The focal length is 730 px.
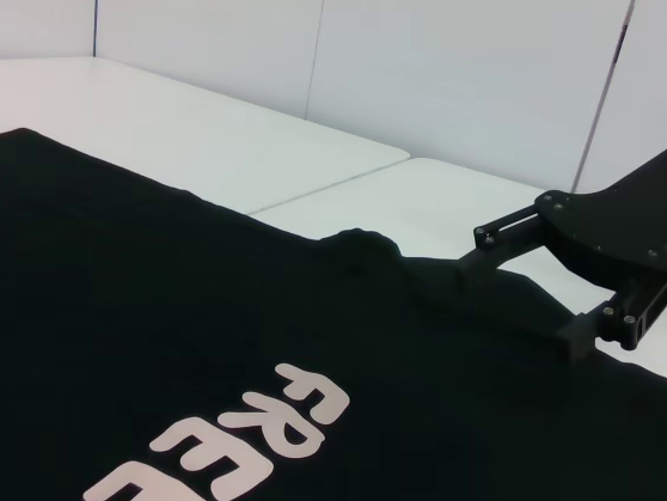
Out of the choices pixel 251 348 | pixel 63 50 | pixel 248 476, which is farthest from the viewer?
pixel 63 50

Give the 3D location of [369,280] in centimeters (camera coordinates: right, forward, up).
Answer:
(2.6, 51.6, -2.1)

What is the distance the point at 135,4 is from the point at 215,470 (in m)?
0.85

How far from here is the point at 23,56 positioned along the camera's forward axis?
97.8 centimetres

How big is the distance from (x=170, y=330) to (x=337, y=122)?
57.2cm

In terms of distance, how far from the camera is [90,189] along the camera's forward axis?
60.0cm

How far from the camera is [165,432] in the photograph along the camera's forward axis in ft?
1.09

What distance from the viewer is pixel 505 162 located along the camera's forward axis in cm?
85.6

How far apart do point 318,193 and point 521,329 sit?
280mm

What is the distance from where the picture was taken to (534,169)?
2.763ft

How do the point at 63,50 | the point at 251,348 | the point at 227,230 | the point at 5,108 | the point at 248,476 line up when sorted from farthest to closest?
the point at 63,50 > the point at 5,108 > the point at 227,230 > the point at 251,348 > the point at 248,476

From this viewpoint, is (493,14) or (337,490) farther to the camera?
(493,14)

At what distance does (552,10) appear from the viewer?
2.557 ft

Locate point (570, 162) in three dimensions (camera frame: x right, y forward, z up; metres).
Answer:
(0.263, 0.822, 0.098)

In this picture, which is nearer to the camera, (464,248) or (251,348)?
(251,348)

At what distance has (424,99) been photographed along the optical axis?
877mm

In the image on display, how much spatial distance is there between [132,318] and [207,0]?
0.66 meters

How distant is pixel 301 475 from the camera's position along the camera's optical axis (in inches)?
12.74

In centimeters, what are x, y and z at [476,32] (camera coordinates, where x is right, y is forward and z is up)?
(15.8, 82.4, 24.2)

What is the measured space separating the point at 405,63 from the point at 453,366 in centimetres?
53.0

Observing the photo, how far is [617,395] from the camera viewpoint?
42.7cm

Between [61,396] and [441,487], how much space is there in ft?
0.60

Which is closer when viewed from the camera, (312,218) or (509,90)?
(312,218)
